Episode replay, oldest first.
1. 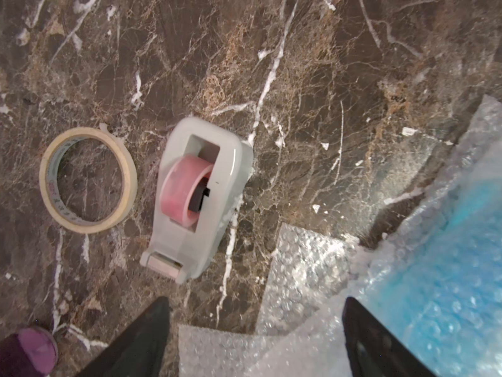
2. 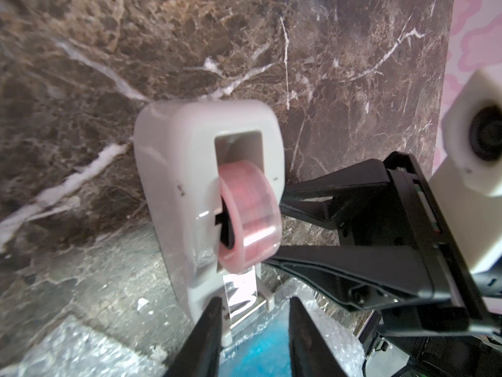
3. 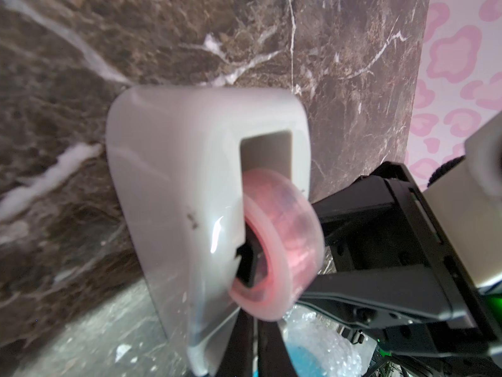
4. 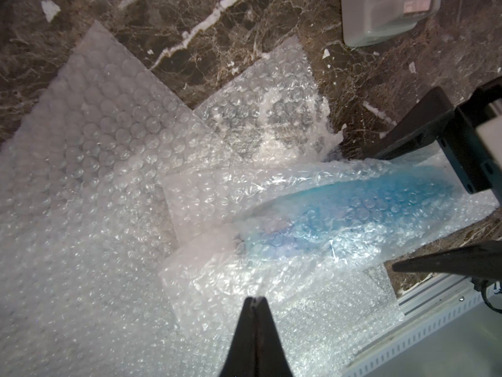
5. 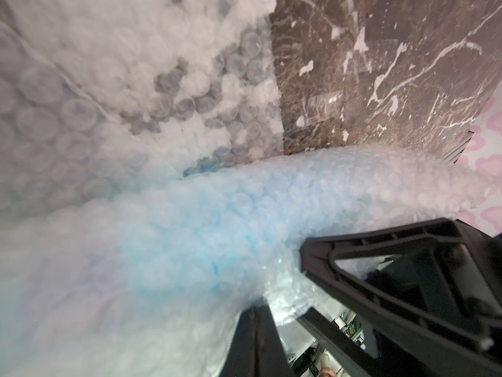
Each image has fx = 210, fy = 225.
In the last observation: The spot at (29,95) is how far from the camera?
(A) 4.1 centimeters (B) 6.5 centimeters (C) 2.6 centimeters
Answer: (B)
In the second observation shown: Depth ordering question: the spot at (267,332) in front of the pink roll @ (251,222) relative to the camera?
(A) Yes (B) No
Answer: (B)
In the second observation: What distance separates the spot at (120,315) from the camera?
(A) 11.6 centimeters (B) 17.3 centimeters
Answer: (A)
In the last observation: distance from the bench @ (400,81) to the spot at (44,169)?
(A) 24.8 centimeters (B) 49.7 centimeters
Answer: (A)
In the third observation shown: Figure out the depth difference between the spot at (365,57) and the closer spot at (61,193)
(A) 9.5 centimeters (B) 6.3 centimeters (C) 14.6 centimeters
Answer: (C)
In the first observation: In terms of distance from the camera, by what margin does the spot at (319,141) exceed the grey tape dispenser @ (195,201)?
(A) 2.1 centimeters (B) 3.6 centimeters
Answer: (B)
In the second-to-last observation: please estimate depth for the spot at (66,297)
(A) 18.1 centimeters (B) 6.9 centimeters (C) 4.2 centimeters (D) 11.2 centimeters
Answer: (A)
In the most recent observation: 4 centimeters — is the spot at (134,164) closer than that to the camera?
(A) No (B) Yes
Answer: (A)
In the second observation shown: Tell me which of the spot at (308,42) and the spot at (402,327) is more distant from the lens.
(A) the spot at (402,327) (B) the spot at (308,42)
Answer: (B)
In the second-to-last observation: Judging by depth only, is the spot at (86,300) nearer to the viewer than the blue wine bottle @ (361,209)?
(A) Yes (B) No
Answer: (B)
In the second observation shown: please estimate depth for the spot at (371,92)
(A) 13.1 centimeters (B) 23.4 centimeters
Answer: (B)
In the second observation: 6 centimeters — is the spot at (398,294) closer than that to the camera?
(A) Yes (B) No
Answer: (B)
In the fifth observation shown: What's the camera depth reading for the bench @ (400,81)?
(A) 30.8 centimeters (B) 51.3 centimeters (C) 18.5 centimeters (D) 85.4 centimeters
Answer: (C)
